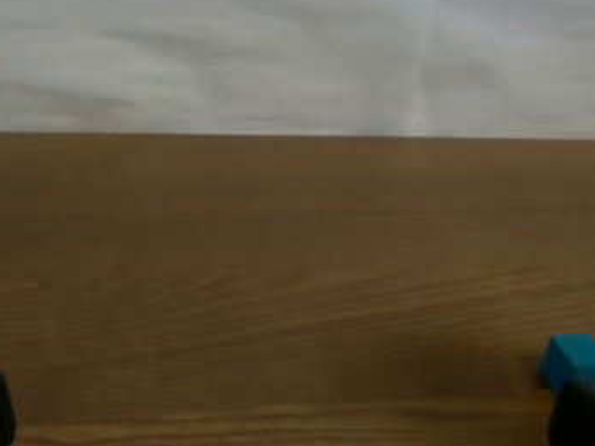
To line the gripper up with the small blue cube located at (576,360), it needs to move 16.3cm to the right.
The approach-axis offset between the TCP and the small blue cube located at (576,360) is 18.9cm.
